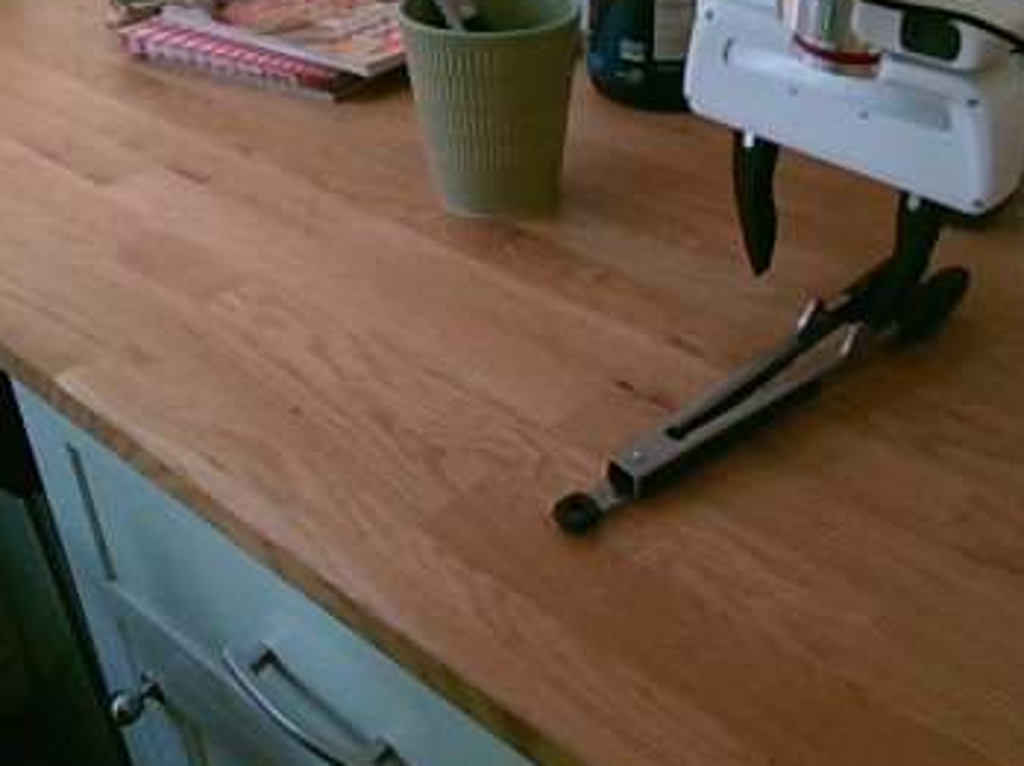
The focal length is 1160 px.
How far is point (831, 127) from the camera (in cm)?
62.5
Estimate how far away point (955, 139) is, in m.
0.576
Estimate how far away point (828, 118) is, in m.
0.624
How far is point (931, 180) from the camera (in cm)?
59.4
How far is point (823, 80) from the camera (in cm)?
62.0
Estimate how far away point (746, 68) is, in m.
0.650
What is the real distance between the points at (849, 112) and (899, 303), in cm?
12.1
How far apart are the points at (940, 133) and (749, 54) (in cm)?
12.2
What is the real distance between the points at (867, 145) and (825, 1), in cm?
8.5
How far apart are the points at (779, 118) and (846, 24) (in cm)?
8.8
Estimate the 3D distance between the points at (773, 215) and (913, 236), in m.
0.103
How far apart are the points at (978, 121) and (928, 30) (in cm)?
5.1
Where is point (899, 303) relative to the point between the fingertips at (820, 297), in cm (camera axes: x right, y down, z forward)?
3.8, 0.3, -3.6
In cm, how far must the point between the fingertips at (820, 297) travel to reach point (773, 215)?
5.7
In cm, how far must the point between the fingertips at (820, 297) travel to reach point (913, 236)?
9.1
